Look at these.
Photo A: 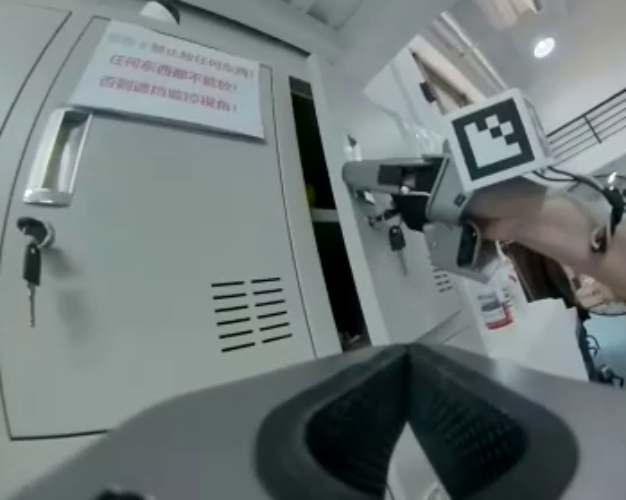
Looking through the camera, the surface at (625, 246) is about 12.2 cm away.
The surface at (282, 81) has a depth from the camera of 38.2 cm.
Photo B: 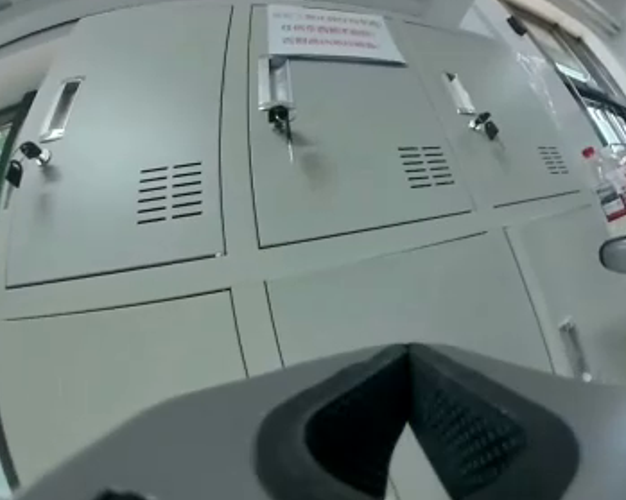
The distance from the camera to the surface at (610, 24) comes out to 184.3 cm.
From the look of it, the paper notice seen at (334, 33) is 36.0 cm from the camera.
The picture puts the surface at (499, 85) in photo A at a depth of 370.4 cm.
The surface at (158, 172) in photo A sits 25.1 cm from the camera.
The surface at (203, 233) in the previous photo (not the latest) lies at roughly 25.7 cm from the camera.
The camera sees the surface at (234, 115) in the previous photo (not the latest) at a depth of 31.2 cm.
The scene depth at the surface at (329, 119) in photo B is 30.9 cm.
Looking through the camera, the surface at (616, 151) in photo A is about 259.2 cm away.
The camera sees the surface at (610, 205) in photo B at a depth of 35.5 cm.
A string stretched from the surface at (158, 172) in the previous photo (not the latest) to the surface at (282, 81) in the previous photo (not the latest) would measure 24.3 cm.
